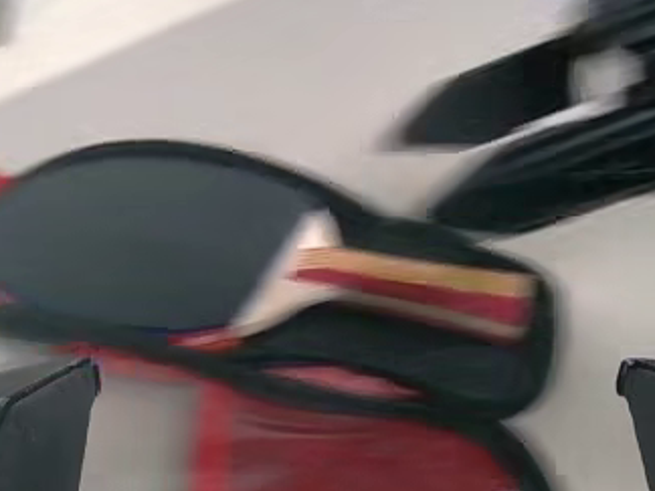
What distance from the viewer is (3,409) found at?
0.074 meters

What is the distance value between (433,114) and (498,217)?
0.074 meters

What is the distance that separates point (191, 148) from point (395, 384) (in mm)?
208

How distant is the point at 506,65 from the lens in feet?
0.961

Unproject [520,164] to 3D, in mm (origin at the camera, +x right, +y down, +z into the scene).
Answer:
(54, -22, 228)

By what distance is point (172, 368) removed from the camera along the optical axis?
0.970ft

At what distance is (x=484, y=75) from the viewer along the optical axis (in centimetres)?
29.3

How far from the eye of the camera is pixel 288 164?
1.425ft

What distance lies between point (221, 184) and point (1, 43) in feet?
0.997

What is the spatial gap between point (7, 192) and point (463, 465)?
0.262 metres

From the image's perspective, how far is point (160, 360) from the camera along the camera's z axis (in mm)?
294

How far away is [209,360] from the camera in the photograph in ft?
0.958

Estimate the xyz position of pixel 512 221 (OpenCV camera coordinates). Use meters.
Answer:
(0.053, -0.006, 0.234)

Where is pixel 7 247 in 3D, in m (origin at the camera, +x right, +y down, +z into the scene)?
(-0.143, 0.001, 0.352)

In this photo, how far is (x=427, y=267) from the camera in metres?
0.340

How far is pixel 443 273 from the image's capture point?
336 mm
